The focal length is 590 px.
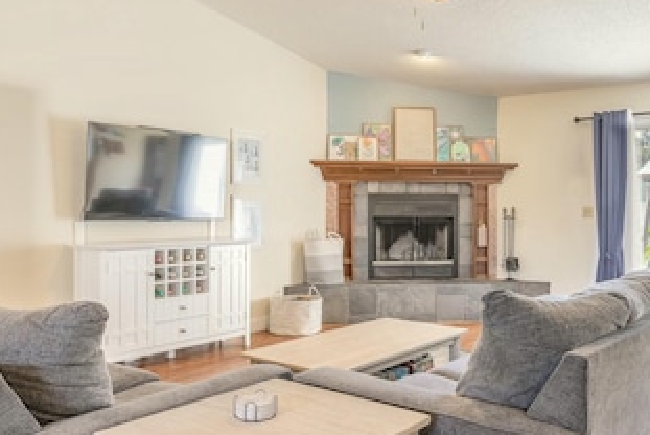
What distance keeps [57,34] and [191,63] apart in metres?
1.00

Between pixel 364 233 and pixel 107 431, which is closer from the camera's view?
pixel 107 431

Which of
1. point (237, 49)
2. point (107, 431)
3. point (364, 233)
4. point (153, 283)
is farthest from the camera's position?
point (364, 233)

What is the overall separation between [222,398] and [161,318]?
281 centimetres

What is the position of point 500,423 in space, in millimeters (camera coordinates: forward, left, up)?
(1515, -464, -538)

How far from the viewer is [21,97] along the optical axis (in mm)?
4109

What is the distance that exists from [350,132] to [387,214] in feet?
3.10

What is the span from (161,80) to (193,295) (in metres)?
1.68

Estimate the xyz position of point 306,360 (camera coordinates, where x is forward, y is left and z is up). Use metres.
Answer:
(2.78, 0.07, -0.66)

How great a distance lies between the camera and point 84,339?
5.41 ft

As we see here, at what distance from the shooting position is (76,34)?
4.32m

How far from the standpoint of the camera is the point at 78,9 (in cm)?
431

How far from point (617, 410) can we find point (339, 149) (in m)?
4.66

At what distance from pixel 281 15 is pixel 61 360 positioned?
12.3 ft

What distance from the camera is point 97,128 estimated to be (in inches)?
169

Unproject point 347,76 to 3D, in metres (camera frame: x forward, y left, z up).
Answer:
(6.05, -0.26, 1.45)

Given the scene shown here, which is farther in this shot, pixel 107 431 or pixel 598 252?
pixel 598 252

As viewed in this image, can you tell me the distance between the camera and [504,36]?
448cm

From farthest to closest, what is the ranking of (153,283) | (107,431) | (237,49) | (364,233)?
(364,233)
(237,49)
(153,283)
(107,431)

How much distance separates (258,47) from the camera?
5.37 m

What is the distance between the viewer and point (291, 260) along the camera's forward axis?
5.79 meters

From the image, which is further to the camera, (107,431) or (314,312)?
(314,312)

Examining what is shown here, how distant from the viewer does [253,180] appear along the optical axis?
5410mm
